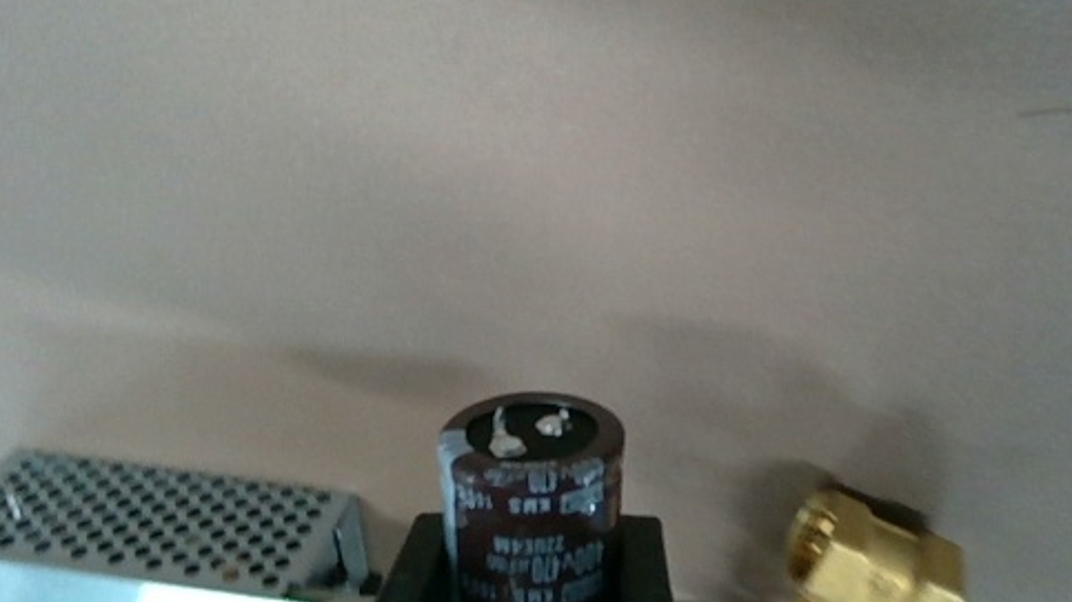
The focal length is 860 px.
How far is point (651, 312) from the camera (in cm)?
19.6
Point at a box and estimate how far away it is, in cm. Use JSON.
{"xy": [116, 567], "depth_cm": 21.3}
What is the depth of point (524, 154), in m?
0.18
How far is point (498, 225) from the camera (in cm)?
19.2
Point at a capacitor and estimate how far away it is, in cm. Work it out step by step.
Position in the image: (531, 527)
Opposite edges: (449, 555), (618, 555)
Span in pixels = 618 - 449 = 169 px
True span ~ 2.8 cm
Distance from the camera = focal length * true span / span in pixels = 860 * 2.8 / 169 = 14.2 cm
